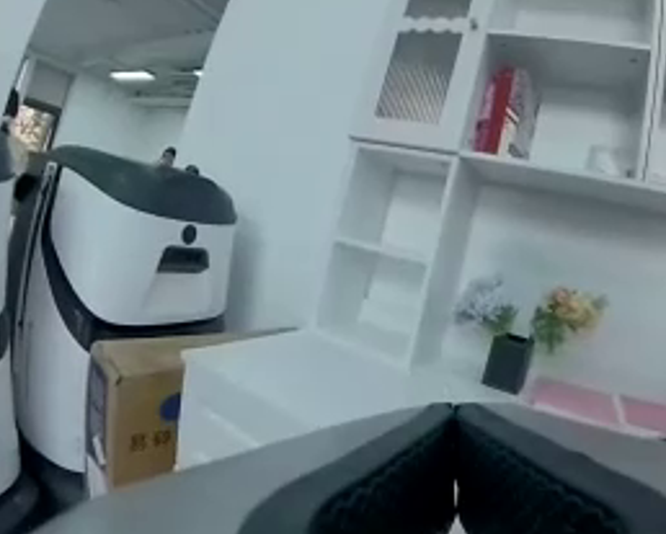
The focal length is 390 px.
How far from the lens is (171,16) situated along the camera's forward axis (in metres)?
3.085

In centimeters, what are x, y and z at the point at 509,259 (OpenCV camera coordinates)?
(46.1, -1.3, 95.6)

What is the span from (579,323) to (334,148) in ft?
3.030

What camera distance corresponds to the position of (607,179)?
2.051 feet

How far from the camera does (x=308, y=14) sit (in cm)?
138.5

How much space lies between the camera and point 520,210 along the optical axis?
941 millimetres

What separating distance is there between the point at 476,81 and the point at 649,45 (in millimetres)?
403

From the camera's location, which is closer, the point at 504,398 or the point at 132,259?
the point at 504,398

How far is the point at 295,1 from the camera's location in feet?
4.704

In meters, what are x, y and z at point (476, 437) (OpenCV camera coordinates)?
(0.035, 0.046, 0.095)

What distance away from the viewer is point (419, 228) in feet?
3.578

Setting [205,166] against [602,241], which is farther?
[205,166]

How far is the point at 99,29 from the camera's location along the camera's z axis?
3741 millimetres

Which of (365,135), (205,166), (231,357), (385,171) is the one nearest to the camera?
(231,357)

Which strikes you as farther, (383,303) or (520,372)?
(383,303)

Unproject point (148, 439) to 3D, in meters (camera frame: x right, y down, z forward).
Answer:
(-0.393, 0.359, 0.804)

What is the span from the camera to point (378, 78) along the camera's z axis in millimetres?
908

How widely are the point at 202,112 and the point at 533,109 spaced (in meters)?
1.418

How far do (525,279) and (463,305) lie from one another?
26.8cm

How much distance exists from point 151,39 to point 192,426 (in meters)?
4.377

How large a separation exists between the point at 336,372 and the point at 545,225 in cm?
63.5

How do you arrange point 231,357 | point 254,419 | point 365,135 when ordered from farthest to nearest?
point 365,135, point 231,357, point 254,419

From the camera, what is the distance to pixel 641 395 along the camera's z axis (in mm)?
754
